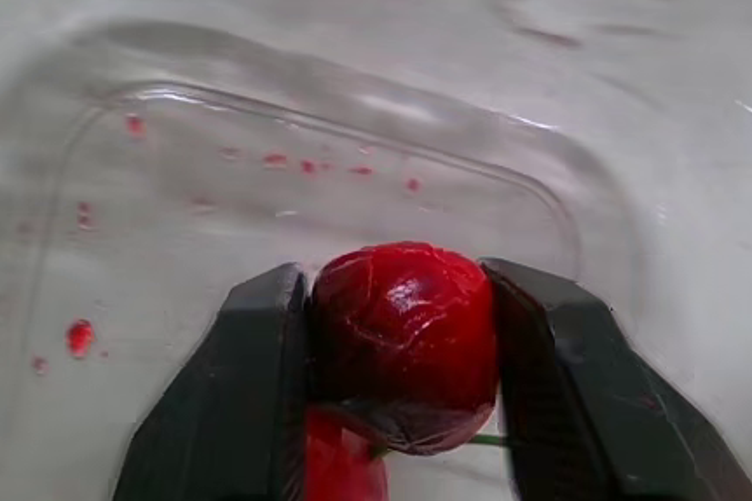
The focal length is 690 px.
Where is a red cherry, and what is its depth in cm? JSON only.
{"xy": [403, 323], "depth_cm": 8.4}
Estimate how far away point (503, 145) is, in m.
0.128
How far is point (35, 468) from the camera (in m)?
0.112
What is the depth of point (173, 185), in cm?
11.6
